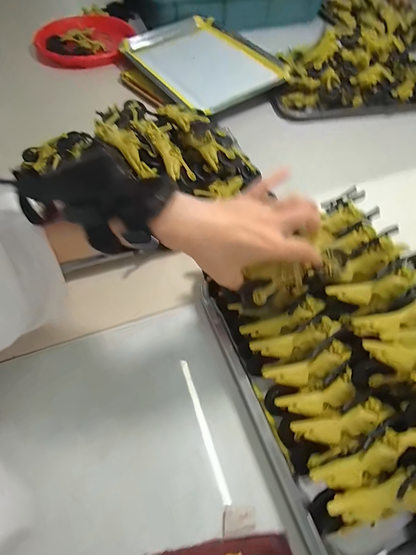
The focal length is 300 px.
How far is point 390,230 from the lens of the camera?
1.021ft

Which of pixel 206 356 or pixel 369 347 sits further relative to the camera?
pixel 206 356

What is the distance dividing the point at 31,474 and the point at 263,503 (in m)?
0.223

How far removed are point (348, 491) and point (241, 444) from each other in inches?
4.04

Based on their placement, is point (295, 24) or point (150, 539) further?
point (295, 24)

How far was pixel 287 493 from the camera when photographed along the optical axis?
11.13 inches

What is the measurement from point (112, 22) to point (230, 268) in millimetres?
866

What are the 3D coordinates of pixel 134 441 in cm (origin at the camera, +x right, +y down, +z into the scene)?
(-7.7, 17.2, 31.1)

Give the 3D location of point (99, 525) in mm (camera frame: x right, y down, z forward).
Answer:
(-100, 229, 273)

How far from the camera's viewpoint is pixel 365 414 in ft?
0.937

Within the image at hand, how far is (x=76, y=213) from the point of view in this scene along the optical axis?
0.226 m

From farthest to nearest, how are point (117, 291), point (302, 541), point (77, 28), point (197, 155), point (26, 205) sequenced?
point (77, 28)
point (197, 155)
point (117, 291)
point (302, 541)
point (26, 205)

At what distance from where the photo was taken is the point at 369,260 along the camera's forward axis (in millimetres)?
328

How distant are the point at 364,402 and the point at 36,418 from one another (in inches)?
13.15

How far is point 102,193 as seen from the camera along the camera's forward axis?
217 mm

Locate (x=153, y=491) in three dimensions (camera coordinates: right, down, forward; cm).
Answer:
(-5.4, 21.0, 29.0)

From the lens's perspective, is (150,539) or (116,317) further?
(116,317)

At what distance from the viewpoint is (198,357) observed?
355 mm

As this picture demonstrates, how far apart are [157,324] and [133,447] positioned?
137 mm

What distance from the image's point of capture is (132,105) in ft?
1.595

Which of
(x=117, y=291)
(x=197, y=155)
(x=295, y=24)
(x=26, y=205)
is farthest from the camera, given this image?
(x=295, y=24)

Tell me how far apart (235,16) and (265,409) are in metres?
1.000

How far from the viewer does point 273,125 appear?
0.648 m
